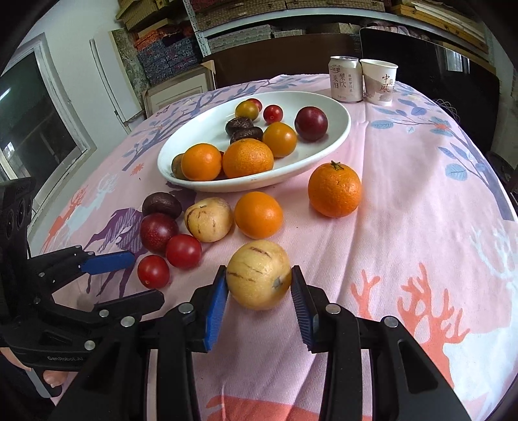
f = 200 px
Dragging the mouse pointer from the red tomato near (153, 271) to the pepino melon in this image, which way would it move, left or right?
Right
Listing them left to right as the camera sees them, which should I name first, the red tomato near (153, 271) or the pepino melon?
The red tomato
